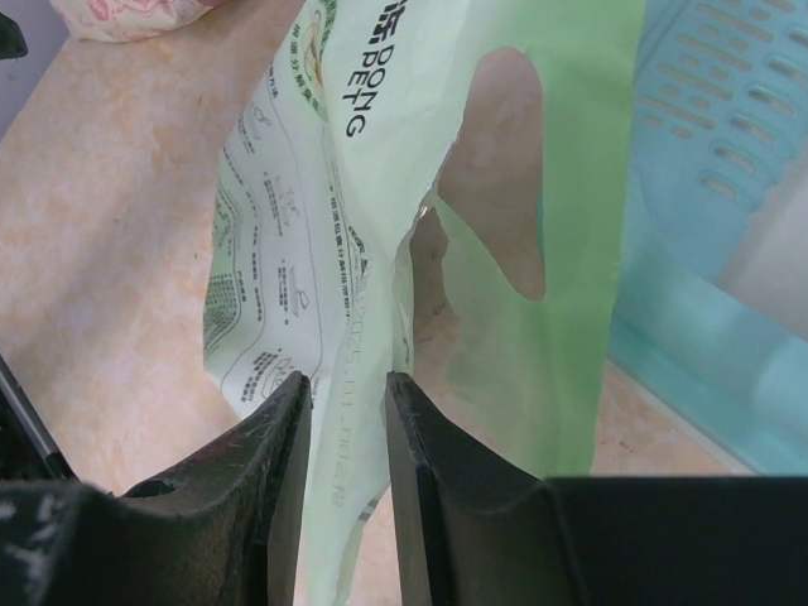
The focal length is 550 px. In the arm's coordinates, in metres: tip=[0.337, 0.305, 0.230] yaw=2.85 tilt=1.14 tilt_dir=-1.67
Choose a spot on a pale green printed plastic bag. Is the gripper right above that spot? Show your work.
Pale green printed plastic bag: at (277, 309)
Where the gripper would land: (484, 412)
Gap right in the picture: about -0.086 m
Gap up in the picture: about 0.049 m
Picture right, in the arm's axes = (cos(yaw), sin(yaw)) = (cos(2.85), sin(2.85)) = (-0.958, 0.287)
Picture up, in the arm's axes = (-sin(yaw), cos(yaw)) = (-0.287, -0.958)
Move = gap right * picture right + gap up * picture up = -0.086 * (-0.958, 0.287) + 0.049 * (-0.287, -0.958) = (0.068, -0.072) m
Goal = tip + move = (0.337, 0.305) + (0.068, -0.072) = (0.405, 0.233) m
Length of the move = sqrt(0.068^2 + (-0.072)^2) = 0.099 m
Lined up (within 0.02 m)? 0.099 >= 0.02, so no
